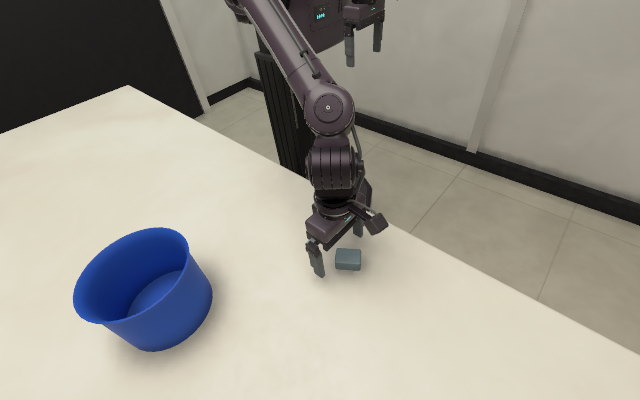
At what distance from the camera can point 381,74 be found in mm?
2039

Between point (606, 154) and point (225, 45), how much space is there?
2.898 m

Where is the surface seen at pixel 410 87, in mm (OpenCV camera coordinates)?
(596, -741, 1950)

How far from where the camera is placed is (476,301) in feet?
1.687

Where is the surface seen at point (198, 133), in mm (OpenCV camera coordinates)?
(-416, -228, 1014)

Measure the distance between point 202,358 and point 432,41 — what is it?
6.154ft

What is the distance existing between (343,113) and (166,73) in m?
2.530

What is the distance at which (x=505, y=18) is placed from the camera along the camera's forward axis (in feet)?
4.636

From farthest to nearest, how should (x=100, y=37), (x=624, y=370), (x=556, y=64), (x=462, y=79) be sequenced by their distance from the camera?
(x=100, y=37)
(x=462, y=79)
(x=556, y=64)
(x=624, y=370)

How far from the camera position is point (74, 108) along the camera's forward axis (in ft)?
4.136

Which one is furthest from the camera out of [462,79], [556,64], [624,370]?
[462,79]

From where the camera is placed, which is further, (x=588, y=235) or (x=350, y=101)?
(x=588, y=235)

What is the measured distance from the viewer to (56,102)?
1.961 meters

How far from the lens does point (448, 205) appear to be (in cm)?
168.8

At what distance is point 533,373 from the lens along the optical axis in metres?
0.431

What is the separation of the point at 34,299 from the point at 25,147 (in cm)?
76.3

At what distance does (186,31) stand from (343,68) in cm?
136.9

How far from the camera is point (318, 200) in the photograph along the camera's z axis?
18.86 inches

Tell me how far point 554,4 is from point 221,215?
5.331ft

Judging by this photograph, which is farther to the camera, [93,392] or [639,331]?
[639,331]

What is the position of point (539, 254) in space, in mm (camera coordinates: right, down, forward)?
(1049, 260, 1414)

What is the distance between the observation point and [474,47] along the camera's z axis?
1570 millimetres

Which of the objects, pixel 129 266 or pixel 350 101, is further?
pixel 129 266
